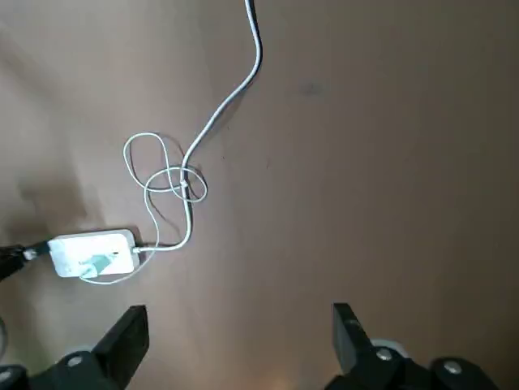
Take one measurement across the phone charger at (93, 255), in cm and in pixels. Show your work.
True size ≈ 9.2 cm
Endpoints: (91, 233), (96, 276)
Apparent size = √((96 - 91)² + (276 - 233)²) = 43 px
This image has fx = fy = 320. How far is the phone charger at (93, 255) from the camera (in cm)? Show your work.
Distance from the camera = focal length × true size / apparent size = 320 × 9.2 / 43 = 68.5 cm
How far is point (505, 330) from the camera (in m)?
0.626
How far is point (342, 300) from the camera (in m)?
0.650
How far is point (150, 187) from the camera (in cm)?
63.1
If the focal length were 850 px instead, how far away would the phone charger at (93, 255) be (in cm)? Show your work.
Distance from the camera = focal length × true size / apparent size = 850 × 9.2 / 43 = 181.9 cm
